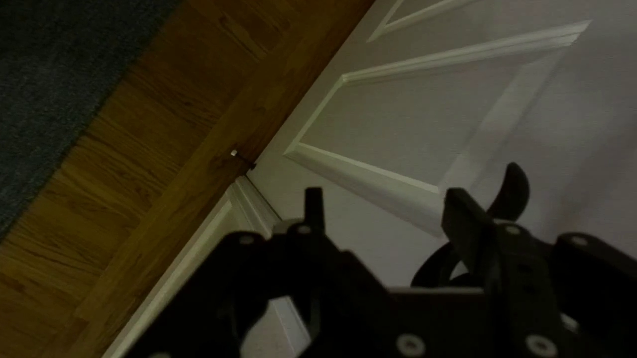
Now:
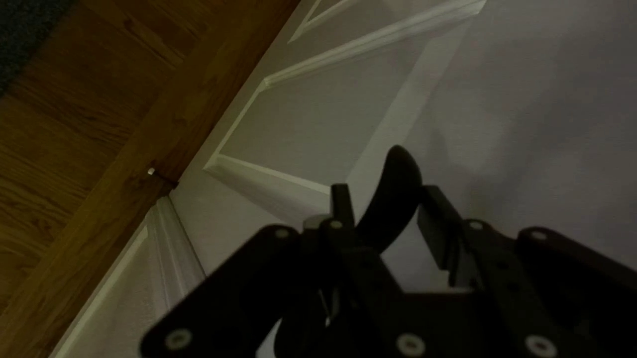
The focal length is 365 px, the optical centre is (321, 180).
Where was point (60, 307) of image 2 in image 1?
[152, 264]
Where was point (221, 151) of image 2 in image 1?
[301, 140]
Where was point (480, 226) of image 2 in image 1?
on the gripper
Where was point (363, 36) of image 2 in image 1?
[451, 48]
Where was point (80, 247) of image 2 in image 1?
[171, 215]
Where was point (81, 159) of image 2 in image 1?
[177, 138]
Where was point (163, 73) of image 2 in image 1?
[249, 65]
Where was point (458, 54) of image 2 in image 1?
[549, 80]
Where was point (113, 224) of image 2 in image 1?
[198, 197]
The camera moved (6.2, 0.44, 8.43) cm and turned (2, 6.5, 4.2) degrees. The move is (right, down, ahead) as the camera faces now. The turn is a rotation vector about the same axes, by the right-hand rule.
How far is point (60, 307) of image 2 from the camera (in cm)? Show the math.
Same point in image 1: (152, 264)
Lens distortion: small
With the camera's turn undone = (152, 264) rotated by (-2, -6.5, -4.2) degrees = (105, 298)
Parallax in x = 105 - 60 = 45 px
Pixels from centre = 105 - 321 = -216 px
Depth = (focal length * move right - pixels from centre * move ahead) / parallax = (365 * 6.2 - (-216) * 8.43) / 45 = (2263 - (-1820.88)) / 45 = 4083.88 / 45 = 90.8 cm
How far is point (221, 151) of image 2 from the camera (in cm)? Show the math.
Same point in image 1: (301, 140)
Lens distortion: small
With the camera's turn undone = (301, 140) rotated by (-2, -6.5, -4.2) degrees = (257, 156)
Parallax in x = 257 - 221 = 36 px
Pixels from centre = 257 - 321 = -64 px
Depth = (focal length * move right - pixels from centre * move ahead) / parallax = (365 * 6.2 - (-64) * 8.43) / 36 = (2263 - (-539.52)) / 36 = 2802.52 / 36 = 77.8 cm
